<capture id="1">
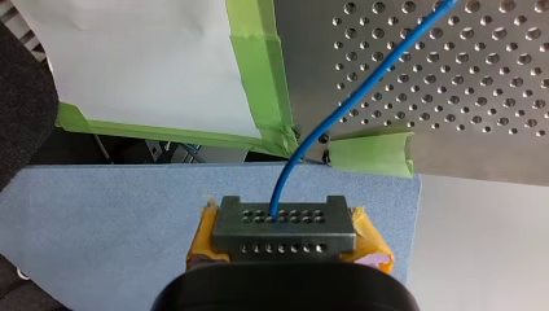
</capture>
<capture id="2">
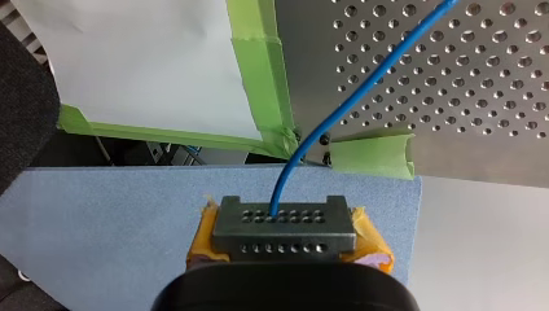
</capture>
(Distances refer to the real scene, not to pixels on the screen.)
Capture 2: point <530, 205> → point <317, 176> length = 18.0 in.
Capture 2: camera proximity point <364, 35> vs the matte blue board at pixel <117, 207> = Point <364, 35>.
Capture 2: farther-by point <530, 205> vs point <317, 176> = 9.1 in.
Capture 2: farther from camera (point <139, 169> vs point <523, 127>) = Point <139, 169>.
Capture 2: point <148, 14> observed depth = 13.5 in.
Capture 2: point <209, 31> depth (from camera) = 13.1 in.
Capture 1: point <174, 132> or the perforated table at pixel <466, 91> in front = The perforated table at pixel <466, 91>.
